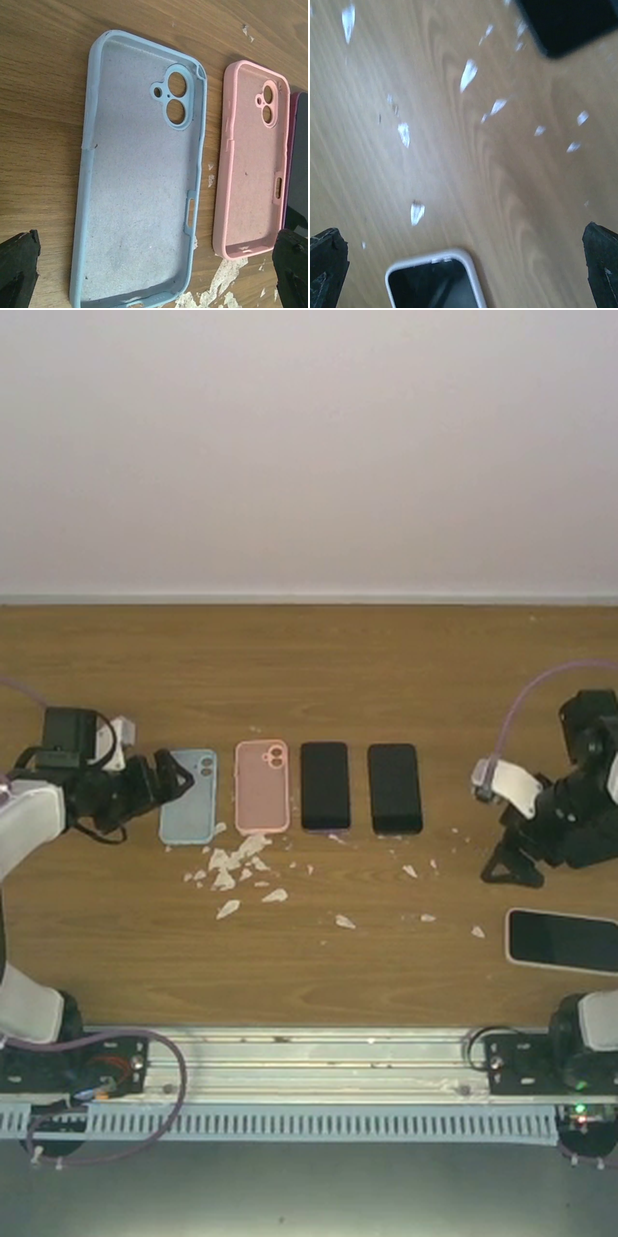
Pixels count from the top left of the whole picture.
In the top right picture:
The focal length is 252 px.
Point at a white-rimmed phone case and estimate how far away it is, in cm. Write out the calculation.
Position in the image: (427, 259)
Edge pixels: (385, 278), (478, 278)
Size in the image = 478 - 385 = 93 px
True size ~ 7.9 cm
Distance = focal length * true size / size in the image = 252 * 7.9 / 93 = 21.4 cm
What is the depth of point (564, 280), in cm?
18.8
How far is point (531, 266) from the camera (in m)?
0.193
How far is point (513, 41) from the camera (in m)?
0.188
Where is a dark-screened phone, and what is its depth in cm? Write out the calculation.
Position in the image: (427, 284)
Edge pixels: (385, 278), (478, 278)
Size in the image = 478 - 385 = 93 px
True size ~ 7.9 cm
Distance = focal length * true size / size in the image = 252 * 7.9 / 93 = 21.4 cm
